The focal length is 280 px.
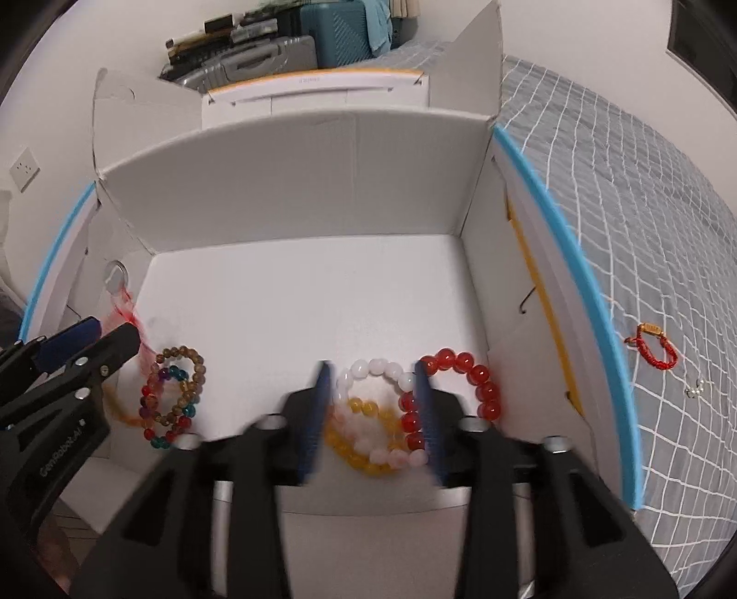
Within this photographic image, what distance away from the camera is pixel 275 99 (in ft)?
1.025

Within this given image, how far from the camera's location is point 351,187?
204 mm

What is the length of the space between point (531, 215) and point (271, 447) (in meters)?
0.151

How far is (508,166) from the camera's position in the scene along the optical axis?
0.143 metres

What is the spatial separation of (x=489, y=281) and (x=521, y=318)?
52 mm

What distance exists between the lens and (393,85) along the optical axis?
316mm

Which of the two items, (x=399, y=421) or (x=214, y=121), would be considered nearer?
(x=399, y=421)

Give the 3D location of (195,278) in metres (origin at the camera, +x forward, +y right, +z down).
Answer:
(0.227, -0.169, -0.021)

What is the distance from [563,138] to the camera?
0.448 m

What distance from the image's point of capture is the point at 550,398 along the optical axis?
0.114m

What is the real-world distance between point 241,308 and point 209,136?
13.7cm

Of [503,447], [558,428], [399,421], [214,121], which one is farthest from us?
[214,121]

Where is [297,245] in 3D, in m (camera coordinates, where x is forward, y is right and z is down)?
(0.245, -0.071, -0.049)

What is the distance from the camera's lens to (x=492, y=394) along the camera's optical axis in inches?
6.81

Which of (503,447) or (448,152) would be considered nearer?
(503,447)

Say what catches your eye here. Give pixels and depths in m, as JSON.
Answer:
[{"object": "box", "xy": [295, 175], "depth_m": 0.190}]

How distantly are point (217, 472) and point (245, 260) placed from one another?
0.207m

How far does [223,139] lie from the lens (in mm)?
154
